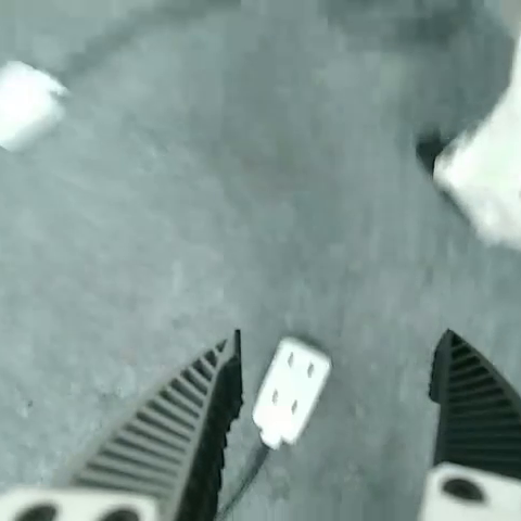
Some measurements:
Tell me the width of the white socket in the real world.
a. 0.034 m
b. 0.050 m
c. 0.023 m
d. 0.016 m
a
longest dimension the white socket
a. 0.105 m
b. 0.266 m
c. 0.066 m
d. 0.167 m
c
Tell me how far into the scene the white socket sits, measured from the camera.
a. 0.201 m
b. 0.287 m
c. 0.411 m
b
